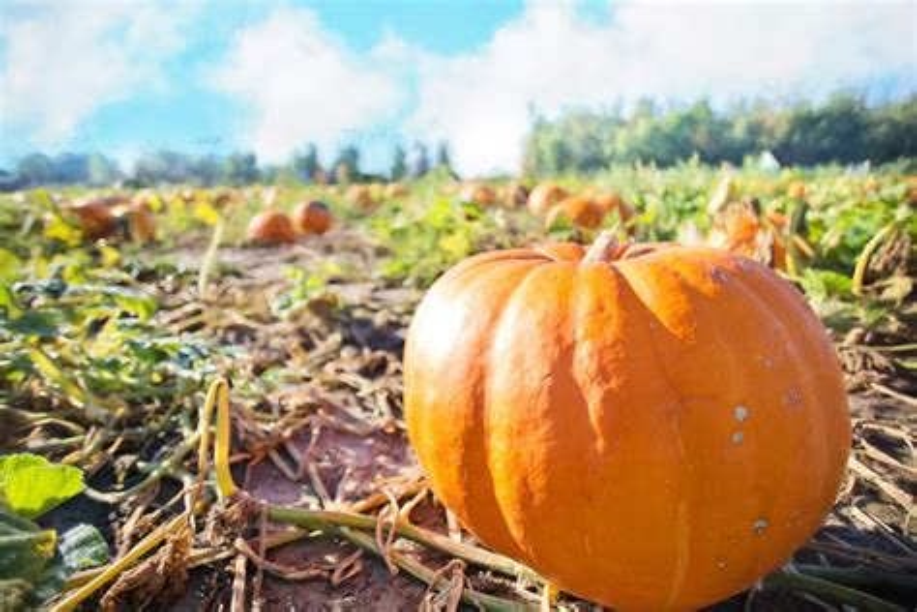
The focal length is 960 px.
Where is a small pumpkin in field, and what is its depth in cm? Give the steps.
Position in the image: (751, 233)
Opposite edges: (714, 219), (786, 246)
Apparent size = sqrt((786 - 714)^2 + (246 - 219)^2) = 77 px
Actual size: about 24.0 cm
Distance from the camera = focal length * actual size / apparent size = 960 * 24.0 / 77 = 299.2 cm
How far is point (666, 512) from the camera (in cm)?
168.0
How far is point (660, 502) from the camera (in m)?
1.677
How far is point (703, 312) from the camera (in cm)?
173.8
